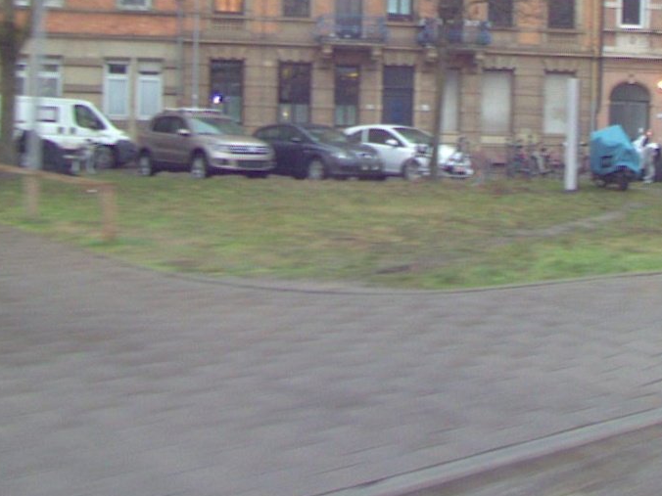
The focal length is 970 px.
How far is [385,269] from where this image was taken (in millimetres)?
9715

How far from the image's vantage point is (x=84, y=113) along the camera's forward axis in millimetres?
30233

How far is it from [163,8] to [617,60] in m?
17.4

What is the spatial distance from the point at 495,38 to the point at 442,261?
27371 millimetres

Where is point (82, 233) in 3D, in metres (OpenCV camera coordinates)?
(-2.90, -0.17, 11.42)

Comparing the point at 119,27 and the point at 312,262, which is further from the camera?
the point at 119,27

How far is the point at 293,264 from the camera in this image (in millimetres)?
9812

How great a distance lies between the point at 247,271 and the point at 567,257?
3721 millimetres

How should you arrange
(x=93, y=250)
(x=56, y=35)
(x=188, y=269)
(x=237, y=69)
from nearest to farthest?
(x=188, y=269)
(x=93, y=250)
(x=56, y=35)
(x=237, y=69)

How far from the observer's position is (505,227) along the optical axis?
14.0 meters

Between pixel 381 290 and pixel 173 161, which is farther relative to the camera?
pixel 173 161

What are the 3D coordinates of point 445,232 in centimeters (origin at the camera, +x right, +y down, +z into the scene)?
(154, -21, 1315)

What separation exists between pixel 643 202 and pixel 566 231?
641cm

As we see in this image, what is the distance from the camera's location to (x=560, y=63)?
36819 mm

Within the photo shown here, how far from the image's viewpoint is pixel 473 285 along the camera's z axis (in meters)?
8.76

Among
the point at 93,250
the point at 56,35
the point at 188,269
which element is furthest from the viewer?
the point at 56,35

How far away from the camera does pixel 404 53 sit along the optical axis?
35745 mm

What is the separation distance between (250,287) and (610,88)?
3177 cm

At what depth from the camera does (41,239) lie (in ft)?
35.8

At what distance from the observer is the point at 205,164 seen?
72.2ft

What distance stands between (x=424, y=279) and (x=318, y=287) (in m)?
1.21

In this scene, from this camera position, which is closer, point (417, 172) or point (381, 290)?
point (381, 290)

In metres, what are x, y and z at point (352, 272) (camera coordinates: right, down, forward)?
(0.21, 0.22, 9.68)
